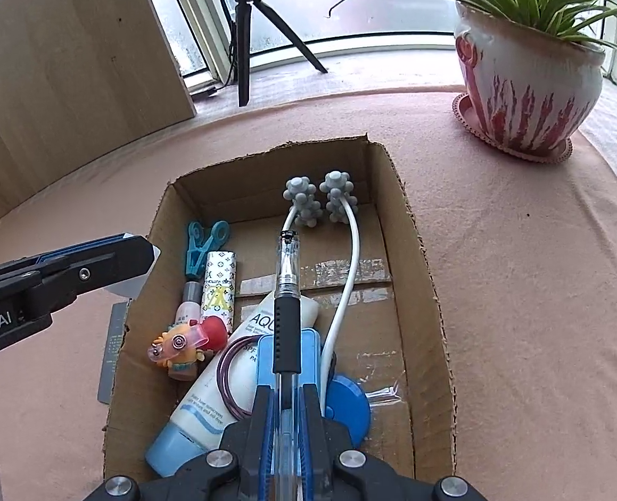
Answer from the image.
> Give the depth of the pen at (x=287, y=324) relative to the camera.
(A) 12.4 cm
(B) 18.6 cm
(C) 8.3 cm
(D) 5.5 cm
A
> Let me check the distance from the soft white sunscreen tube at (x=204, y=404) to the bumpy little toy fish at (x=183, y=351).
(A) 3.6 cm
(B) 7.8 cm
A
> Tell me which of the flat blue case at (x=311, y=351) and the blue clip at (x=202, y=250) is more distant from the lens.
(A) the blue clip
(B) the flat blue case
A
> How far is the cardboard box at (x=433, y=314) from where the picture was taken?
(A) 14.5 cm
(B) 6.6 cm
A
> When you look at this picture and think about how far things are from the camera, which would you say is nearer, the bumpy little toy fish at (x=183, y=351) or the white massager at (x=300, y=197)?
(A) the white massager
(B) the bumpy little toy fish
B
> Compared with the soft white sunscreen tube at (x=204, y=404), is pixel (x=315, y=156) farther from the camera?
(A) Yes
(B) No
A
